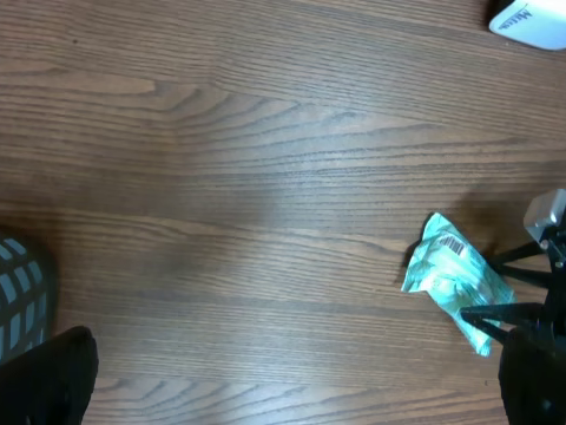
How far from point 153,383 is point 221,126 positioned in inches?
10.21

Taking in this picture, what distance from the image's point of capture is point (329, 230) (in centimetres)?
38.0

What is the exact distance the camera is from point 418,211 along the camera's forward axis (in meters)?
0.388

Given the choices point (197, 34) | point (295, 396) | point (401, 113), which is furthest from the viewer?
point (295, 396)

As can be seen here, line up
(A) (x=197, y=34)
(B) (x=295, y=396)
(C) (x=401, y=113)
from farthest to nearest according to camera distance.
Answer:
(B) (x=295, y=396) → (C) (x=401, y=113) → (A) (x=197, y=34)

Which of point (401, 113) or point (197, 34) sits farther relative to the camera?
point (401, 113)

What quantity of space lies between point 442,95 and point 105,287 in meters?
0.377

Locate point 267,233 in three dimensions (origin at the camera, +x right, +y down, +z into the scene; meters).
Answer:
(-0.015, 0.020, 0.373)

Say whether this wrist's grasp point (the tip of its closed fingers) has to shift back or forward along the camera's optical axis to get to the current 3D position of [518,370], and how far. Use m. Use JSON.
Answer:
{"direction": "back", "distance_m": 0.018}

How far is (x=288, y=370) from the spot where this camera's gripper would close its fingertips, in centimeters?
32.5

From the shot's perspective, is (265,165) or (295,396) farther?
(295,396)

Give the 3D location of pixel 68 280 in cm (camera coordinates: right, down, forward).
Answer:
(-19.9, 6.3, 36.0)

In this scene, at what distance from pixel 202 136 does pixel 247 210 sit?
0.080m

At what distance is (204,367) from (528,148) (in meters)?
0.404

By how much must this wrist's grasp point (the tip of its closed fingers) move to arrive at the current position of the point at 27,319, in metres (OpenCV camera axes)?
(-0.190, 0.045, 0.189)

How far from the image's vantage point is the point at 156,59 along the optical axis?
344 mm

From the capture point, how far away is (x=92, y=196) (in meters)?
0.352

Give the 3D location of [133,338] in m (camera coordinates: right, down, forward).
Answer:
(-0.144, 0.122, 0.373)

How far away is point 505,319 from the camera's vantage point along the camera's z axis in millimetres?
311

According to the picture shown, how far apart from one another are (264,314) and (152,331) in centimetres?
11.0

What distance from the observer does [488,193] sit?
0.394 meters

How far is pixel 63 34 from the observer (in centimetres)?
33.4

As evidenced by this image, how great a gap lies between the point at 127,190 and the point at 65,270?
0.095 metres

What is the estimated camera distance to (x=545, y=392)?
0.069 metres

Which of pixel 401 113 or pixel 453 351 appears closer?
pixel 401 113

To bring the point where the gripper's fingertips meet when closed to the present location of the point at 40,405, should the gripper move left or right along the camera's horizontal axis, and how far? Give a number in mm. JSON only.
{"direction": "left", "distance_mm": 53}

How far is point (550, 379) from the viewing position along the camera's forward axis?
0.068m
